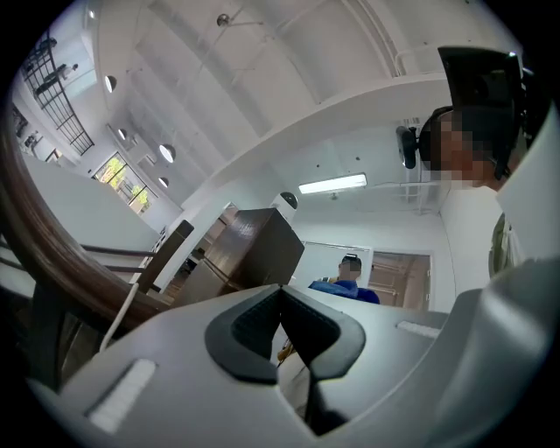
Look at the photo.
(1) From where the camera sits, does the point at [229, 116] lie nearer than the point at [383, 227]?
(A) No
(B) Yes
Solution: A
(2) From where the camera sits, does the point at [323, 191] lie nearer than the point at [165, 171]?
(A) Yes
(B) No
Solution: A
(3) From where the camera sits, does the point at [159, 212] lie nearer than the point at [193, 213]?
(A) Yes
(B) No
Solution: B
(4) What is the true 3D distance from the point at [193, 213] to the point at [229, 116]?
(A) 1.23 m
(B) 0.65 m
(C) 2.35 m
(D) 4.48 m
Solution: C
(5) what is distance of the point at [207, 189] to the camera
(A) 2.46 m
(B) 1.39 m
(C) 4.37 m
Solution: A
